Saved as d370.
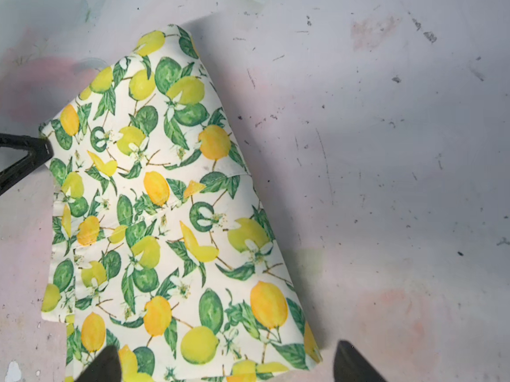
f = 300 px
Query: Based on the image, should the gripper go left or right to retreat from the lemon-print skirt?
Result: right
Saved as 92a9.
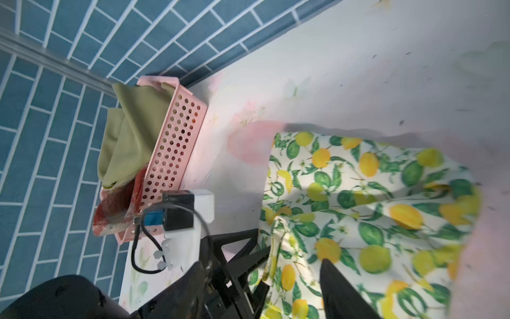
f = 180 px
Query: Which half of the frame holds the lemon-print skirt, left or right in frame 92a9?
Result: right
